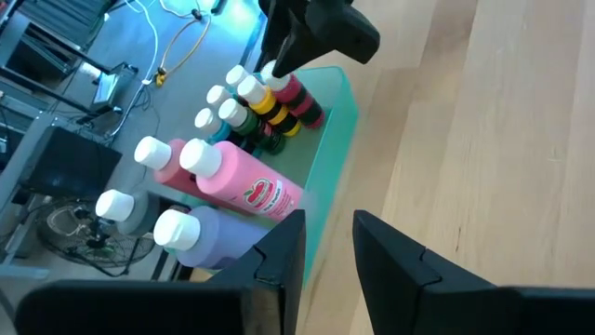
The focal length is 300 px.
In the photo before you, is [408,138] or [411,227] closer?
[411,227]

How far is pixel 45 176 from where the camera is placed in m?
2.17

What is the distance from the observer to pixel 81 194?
2.34m

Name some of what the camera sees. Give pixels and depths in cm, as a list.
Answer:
- green tray (327, 148): 31.5 cm

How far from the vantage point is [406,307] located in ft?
0.21

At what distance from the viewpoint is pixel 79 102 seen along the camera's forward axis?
3.03 meters

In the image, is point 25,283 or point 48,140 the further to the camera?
point 25,283

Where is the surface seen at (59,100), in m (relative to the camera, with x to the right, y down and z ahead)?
(-2.213, -0.646, 2.728)

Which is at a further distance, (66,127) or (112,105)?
(112,105)

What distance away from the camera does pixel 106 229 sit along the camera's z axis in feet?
5.19

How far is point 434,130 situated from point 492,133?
0.172 ft

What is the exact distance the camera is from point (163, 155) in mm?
290

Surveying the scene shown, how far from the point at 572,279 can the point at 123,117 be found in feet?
10.35

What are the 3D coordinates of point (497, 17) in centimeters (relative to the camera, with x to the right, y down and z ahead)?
(21.6, -16.8, 32.6)

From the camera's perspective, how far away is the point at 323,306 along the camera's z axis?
0.31 metres

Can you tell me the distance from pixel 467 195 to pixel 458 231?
34 mm

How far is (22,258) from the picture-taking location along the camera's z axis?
96.74 inches

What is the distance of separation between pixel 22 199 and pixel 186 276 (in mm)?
2838
